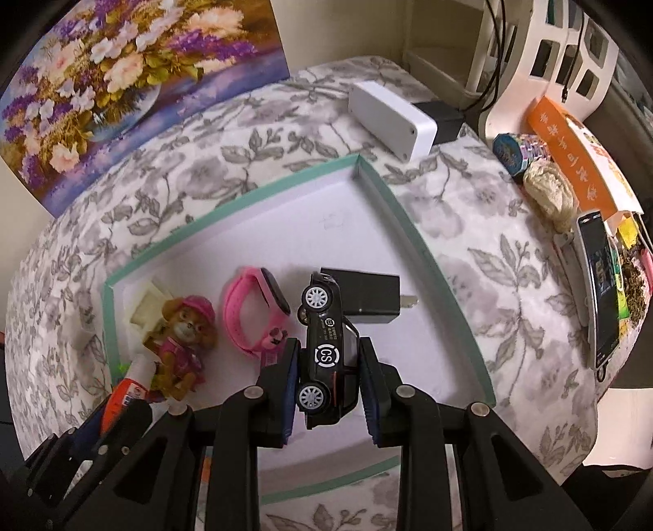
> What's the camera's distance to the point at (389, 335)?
17.8 cm
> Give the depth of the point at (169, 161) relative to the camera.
26.9 cm
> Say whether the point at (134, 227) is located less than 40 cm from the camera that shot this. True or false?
true
